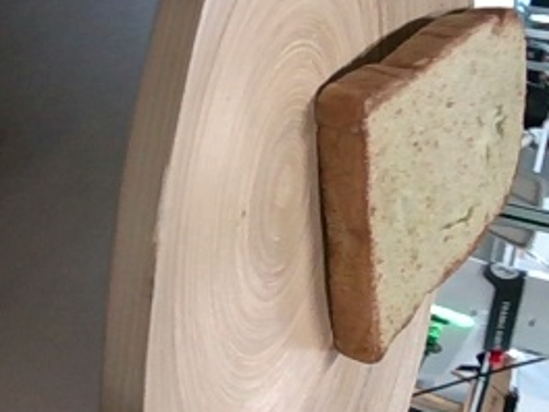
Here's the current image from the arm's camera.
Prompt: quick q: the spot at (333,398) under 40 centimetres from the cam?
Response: yes

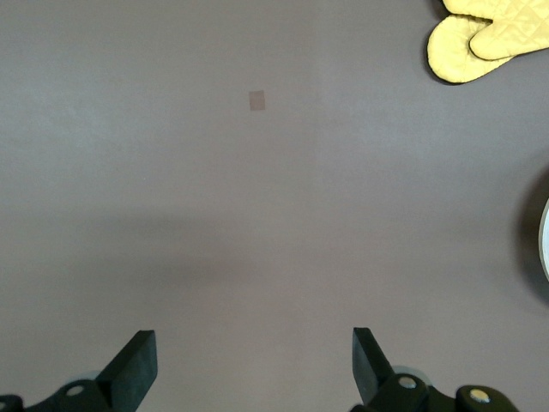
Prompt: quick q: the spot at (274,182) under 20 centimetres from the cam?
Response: no

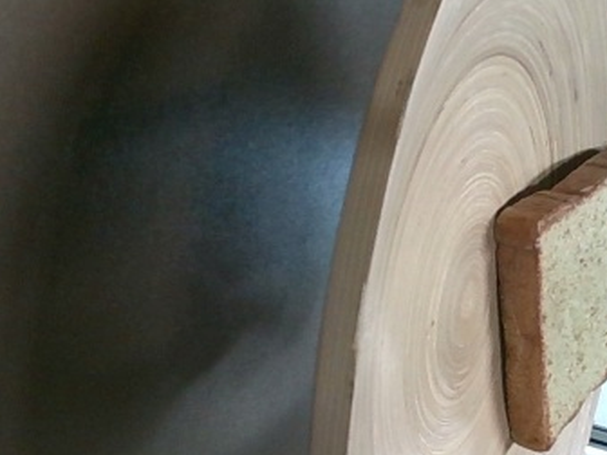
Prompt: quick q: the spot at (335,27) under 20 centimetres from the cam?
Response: no

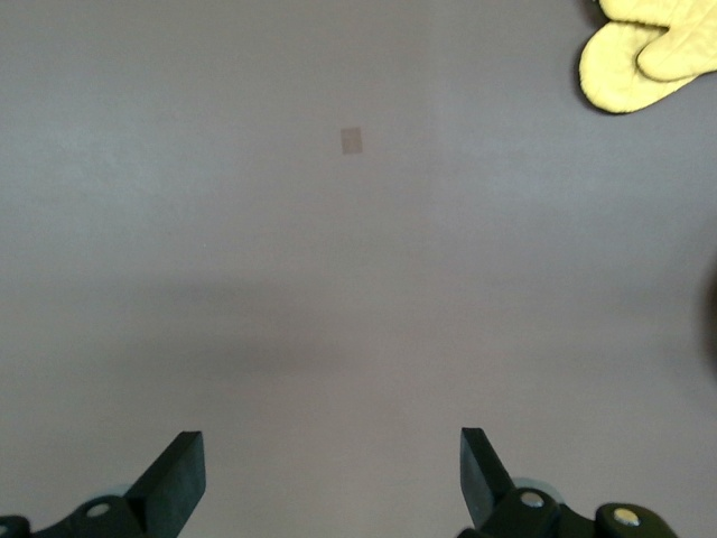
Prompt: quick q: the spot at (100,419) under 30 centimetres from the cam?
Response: no

